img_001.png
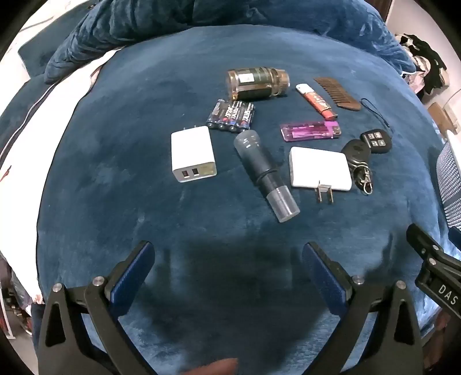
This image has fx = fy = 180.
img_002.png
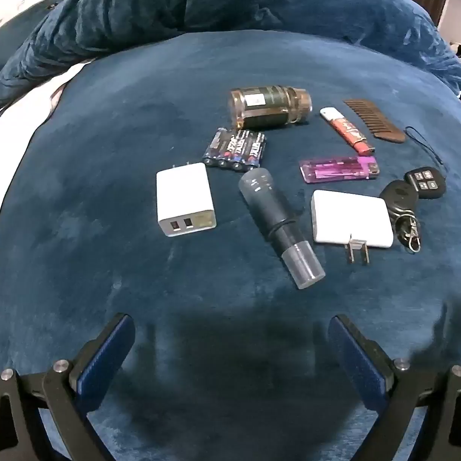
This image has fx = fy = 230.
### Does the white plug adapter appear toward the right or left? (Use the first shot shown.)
right

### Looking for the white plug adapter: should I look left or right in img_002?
right

